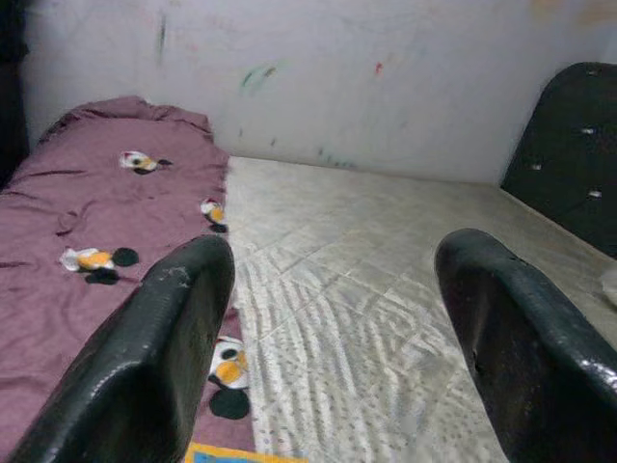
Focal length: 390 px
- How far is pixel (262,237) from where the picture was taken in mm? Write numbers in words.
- Nine hundred fifteen millimetres.
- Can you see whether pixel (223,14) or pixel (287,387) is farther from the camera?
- Pixel (223,14).
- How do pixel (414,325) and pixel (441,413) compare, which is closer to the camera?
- Pixel (441,413).
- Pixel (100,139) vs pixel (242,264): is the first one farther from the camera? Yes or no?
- Yes.
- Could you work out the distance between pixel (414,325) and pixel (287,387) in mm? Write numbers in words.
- Two hundred ninety-four millimetres.
